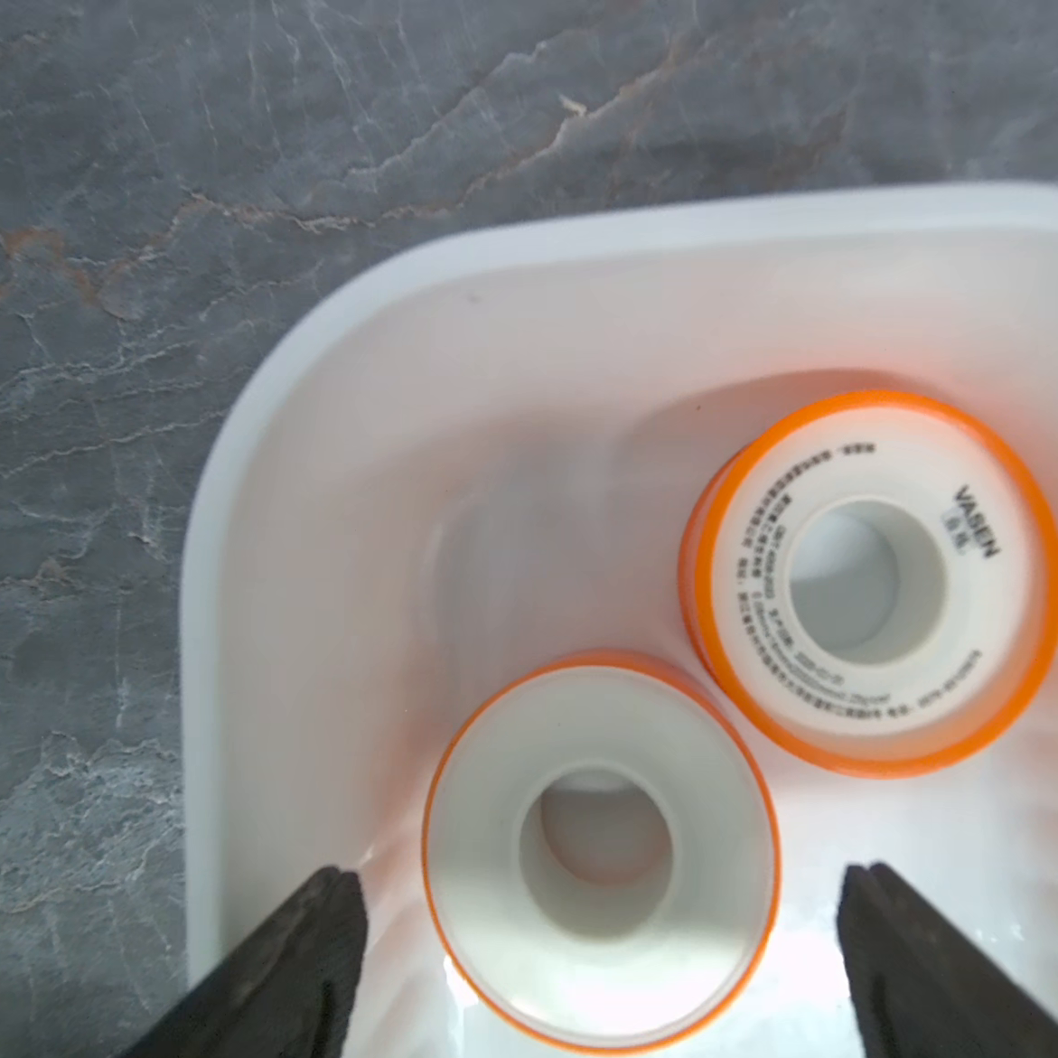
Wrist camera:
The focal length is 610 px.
Prompt: Would the roll be too wide to fit between fingers spread 3.4 centimetres apart?
Response: yes

Prompt: To bring the roll over to the storage box at pixel (675, 235), does the robot need to move it down or up in the image?
Response: up

